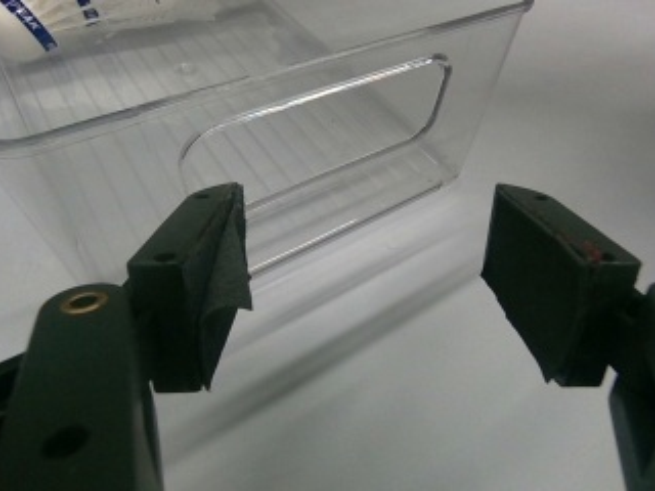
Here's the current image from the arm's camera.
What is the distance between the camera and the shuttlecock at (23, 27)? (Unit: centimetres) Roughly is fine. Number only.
21
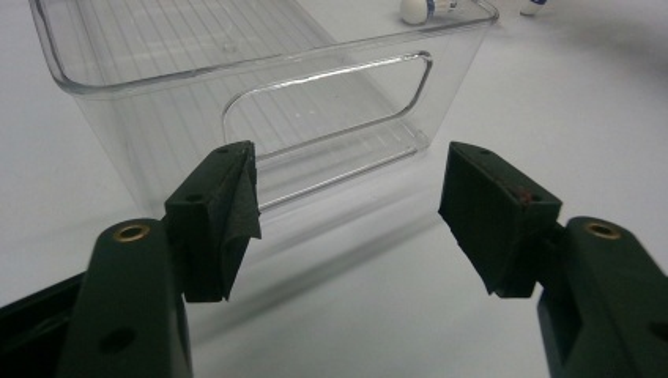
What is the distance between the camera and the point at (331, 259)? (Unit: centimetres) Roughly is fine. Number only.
15
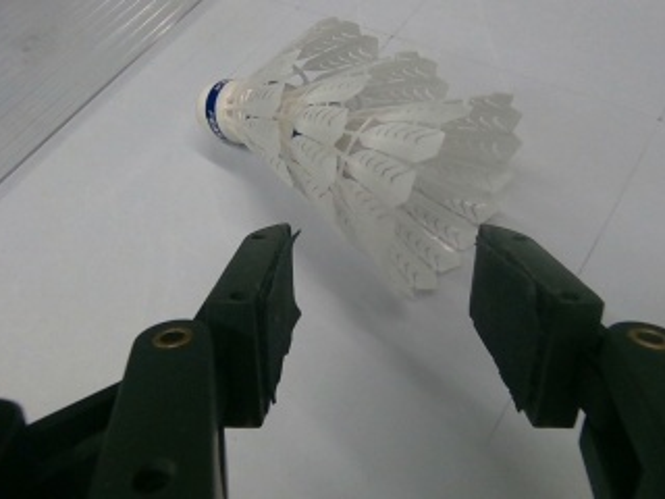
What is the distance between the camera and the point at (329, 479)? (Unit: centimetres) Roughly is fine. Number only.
13
